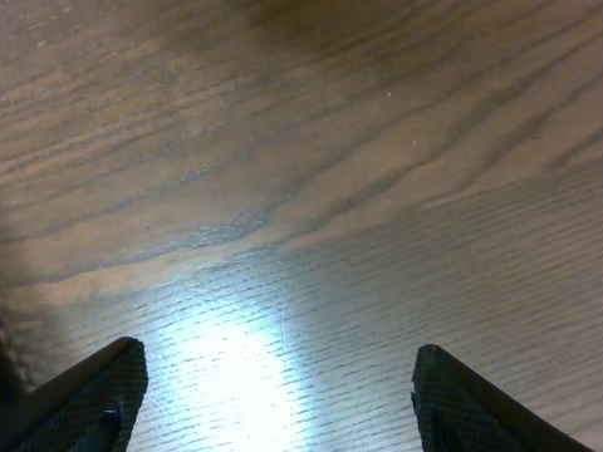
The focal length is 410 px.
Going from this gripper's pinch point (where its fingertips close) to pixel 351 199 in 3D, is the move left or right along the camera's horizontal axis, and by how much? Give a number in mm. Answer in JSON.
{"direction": "right", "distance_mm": 31}

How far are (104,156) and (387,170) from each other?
0.144 m

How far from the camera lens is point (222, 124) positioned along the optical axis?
201mm

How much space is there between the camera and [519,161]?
0.698 ft

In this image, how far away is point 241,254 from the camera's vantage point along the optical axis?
8.50 inches

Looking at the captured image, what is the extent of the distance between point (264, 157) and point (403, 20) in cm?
9.3

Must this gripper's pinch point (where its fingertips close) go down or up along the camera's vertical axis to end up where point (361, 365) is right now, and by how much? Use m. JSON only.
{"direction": "down", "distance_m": 0.045}

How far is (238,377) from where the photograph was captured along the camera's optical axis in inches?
9.09

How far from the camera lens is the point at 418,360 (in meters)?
0.094

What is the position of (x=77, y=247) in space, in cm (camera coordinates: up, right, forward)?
(-1.2, -12.0, 21.0)

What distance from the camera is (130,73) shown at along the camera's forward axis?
0.194m

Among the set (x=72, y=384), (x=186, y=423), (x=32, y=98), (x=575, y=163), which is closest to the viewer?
(x=72, y=384)

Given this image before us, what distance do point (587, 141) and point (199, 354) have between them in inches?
9.16

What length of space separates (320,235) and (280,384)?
90 mm

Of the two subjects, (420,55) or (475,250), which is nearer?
(420,55)

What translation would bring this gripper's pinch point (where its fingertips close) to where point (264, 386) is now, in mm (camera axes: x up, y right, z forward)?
(-57, -15, 138)

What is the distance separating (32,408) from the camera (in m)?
0.058

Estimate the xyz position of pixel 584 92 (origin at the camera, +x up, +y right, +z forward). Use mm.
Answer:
(66, 139, 207)

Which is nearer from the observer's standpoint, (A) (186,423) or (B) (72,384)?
(B) (72,384)

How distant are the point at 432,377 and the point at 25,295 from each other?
0.221 m

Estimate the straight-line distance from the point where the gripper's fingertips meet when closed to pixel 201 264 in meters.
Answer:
0.131

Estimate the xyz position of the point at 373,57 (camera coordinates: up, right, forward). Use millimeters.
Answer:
(82, 35, 198)

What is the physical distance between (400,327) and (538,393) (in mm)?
92

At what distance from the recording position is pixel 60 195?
204mm

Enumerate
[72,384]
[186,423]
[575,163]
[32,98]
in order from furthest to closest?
[186,423]
[575,163]
[32,98]
[72,384]

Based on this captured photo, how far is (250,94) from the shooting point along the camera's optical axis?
0.199 m
